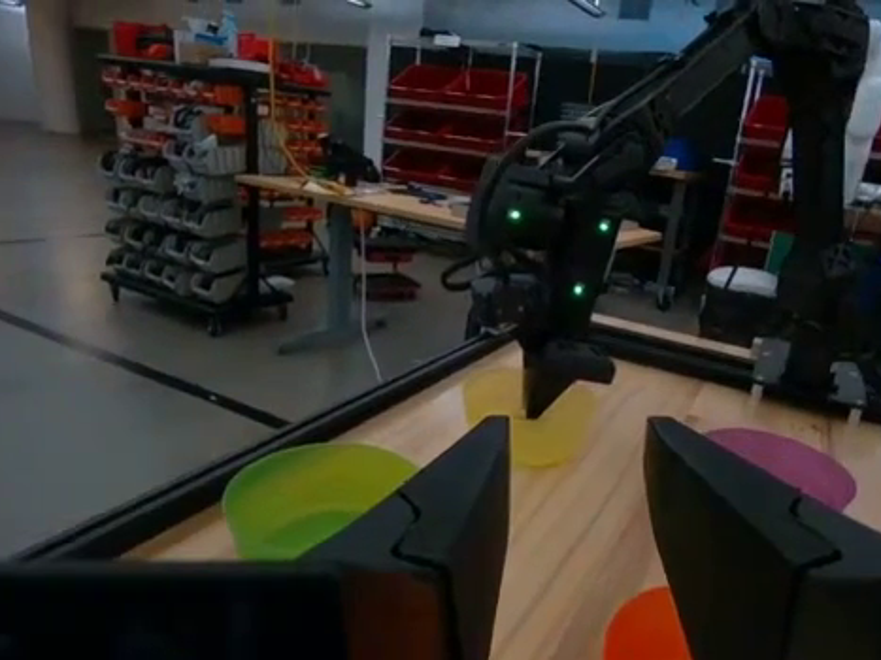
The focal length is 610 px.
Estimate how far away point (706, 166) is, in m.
3.878
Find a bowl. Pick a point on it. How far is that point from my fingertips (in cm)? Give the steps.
Where the fingertips would meet: at (588, 451), depth ~ 11.0 cm
Bowl: at (538, 425), depth ~ 52.0 cm
Ahead = object depth - fingertip depth = 52.0 - 11.0 = 41.0 cm
Right of the fingertips ~ -0.5 cm
Down from the fingertips ~ 4.9 cm
Total distance = sqrt(ahead**2 + right**2 + down**2) = sqrt(41.0**2 + (-0.5)**2 + 4.9**2) = 41.3 cm
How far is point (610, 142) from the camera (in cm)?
49.2
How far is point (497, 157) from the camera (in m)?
0.509
